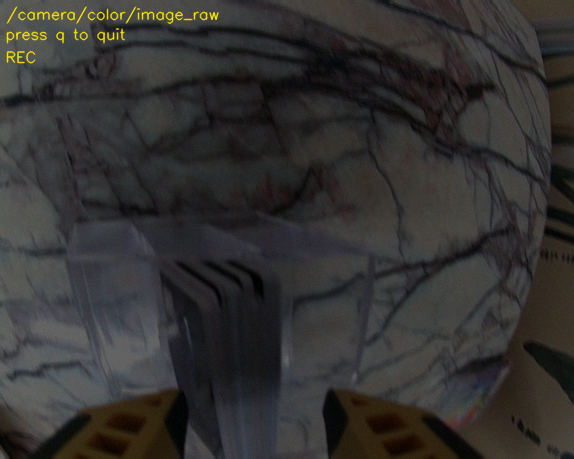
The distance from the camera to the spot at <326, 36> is 5.1 inches.
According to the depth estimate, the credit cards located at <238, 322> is 3.3 inches from the camera.
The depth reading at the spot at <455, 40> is 5.6 inches.
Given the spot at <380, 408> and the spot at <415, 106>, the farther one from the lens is the spot at <415, 106>.
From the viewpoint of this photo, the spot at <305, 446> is 7.6 inches away.
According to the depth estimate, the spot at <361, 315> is 6.7 inches from the camera.
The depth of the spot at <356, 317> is 6.7 inches.
